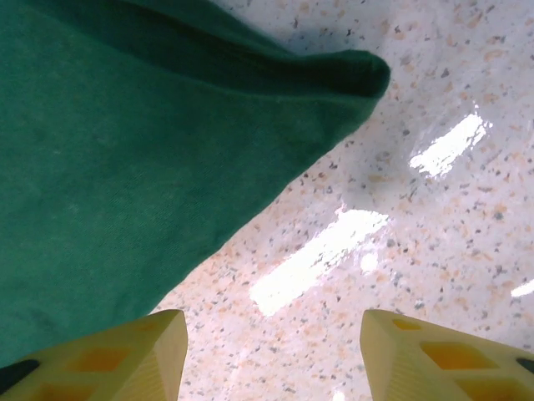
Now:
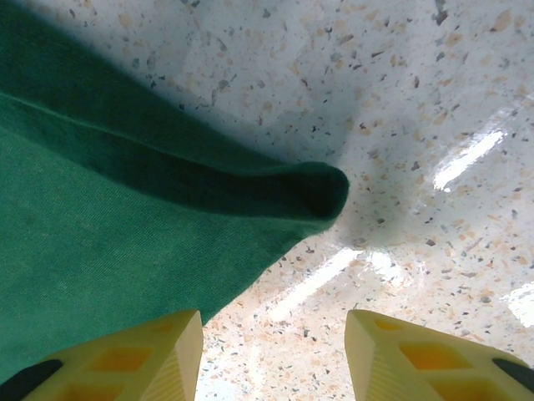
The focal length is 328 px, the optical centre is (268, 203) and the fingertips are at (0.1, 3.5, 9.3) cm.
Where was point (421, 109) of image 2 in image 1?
[457, 10]
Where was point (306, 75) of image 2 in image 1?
out of view
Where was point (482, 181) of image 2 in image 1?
[508, 89]
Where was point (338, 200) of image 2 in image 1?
[379, 88]
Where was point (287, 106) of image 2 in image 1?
[324, 7]
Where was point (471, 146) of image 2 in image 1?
[501, 51]
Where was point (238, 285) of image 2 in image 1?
[258, 201]
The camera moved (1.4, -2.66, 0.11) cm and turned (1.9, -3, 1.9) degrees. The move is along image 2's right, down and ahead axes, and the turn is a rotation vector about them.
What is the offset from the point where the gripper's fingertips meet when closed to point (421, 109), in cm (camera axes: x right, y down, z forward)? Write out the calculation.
In image 1: (457, 10)
Lens distortion: small
With the camera's turn undone = (457, 10) rotated by (-1.9, 3, -1.9) degrees = (470, 12)
Disparity in y = 12 - 109 = -97 px
Pixels from centre = 12 - 203 = -191 px
Depth = (focal length * move down - pixels from centre * move ahead) / disparity = (328 * (-2.66) - (-191) * 0.11) / (-97) = (-872.48 - (-21.01)) / (-97) = -851.47 / (-97) = 8.8 cm
Right of the camera = (x - centre x) * depth / focal length = (421 - 268) * 8.8 / 328 = 4.1 cm
Down from the camera = (y - centre y) * depth / focal length = (109 - 203) * 8.8 / 328 = -2.5 cm
Offset = (right, down, depth) - fingertips = (4.1, -2.5, 8.8) - (0.1, 3.5, 9.3) = (4.0, -6.0, -0.5) cm
Would the fingertips close on that exact spot? no
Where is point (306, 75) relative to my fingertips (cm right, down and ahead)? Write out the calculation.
In image 1: out of view, so can't triangulate
Depth by eye ≈ 9.0 cm
Right of the camera = (x - centre x) * depth / focal length = (306 - 268) * 9.0 / 328 = 1.0 cm
Down from the camera = (y - centre y) * depth / focal length = (75 - 203) * 9.0 / 328 = -3.5 cm
Offset = (right, down, depth) - fingertips = (1.0, -3.5, 9.0) - (0.1, 3.5, 9.3) = (0.9, -7.0, -0.3) cm
Would the fingertips close on that exact spot? no
